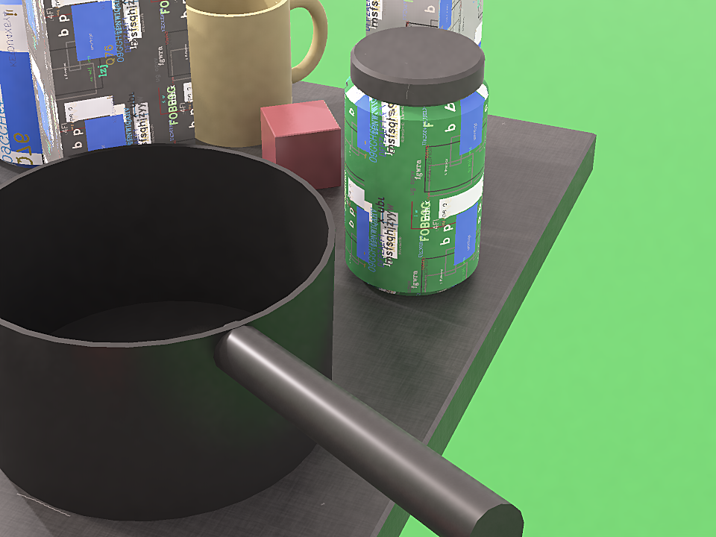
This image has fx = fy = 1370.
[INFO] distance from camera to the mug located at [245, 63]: 0.845 metres
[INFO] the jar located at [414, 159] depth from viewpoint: 0.683 metres
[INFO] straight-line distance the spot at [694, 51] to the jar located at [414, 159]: 2.396 metres
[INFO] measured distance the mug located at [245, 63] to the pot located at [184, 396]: 0.340 metres
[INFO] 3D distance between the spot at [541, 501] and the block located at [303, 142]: 1.060 metres
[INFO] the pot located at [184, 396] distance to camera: 0.556 metres
